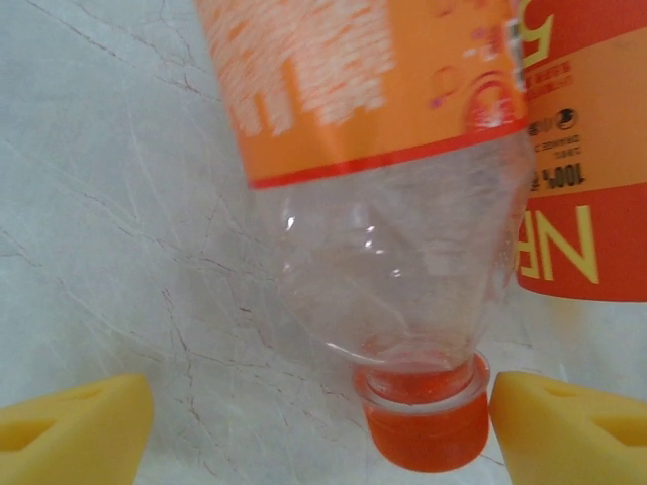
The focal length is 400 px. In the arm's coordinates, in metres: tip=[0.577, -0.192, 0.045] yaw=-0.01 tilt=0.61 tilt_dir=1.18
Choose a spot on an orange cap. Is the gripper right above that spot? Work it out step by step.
Orange cap: pixel (441, 439)
Going straight down, the gripper lands at: (305, 378)
Offset right in the image ≈ 0.024 m
Offset up in the image ≈ -0.009 m
Image right, in the arm's axes = (cos(yaw), sin(yaw)) = (cos(-0.01), sin(-0.01)) = (1.000, -0.010)
Image up, in the arm's axes = (-sin(yaw), cos(yaw)) = (0.010, 1.000)
Move = offset right × image right + offset up × image up = 0.024 × (1.000, -0.010) + (-0.009) × (0.010, 1.000) = (0.024, -0.009) m
Goal = tip + move = (0.577, -0.192) + (0.024, -0.009) = (0.601, -0.201) m
Length of the move = √(0.024² + (-0.009)²) = 0.026 m
Lined up (within 0.02 m)? 0.026 ≥ 0.02, so no
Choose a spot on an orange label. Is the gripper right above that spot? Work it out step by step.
Orange label: pixel (340, 86)
Going straight down, the gripper lands at: (305, 378)
Offset right in the image ≈ -0.007 m, after correcting for the viewing angle (in raw pixels, the point is right of the landing spot)
Offset up in the image ≈ 0.056 m
Image right, in the arm's axes = (cos(yaw), sin(yaw)) = (cos(-0.01), sin(-0.01)) = (1.000, -0.010)
Image up, in the arm's axes = (-sin(yaw), cos(yaw)) = (0.010, 1.000)
Move = offset right × image right + offset up × image up = -0.007 × (1.000, -0.010) + 0.056 × (0.010, 1.000) = (-0.006, 0.056) m
Goal = tip + move = (0.577, -0.192) + (-0.006, 0.056) = (0.571, -0.136) m
Length of the move = √((-0.006)² + 0.056²) = 0.056 m
Lined up (within 0.02 m)? 0.056 ≥ 0.02, so no
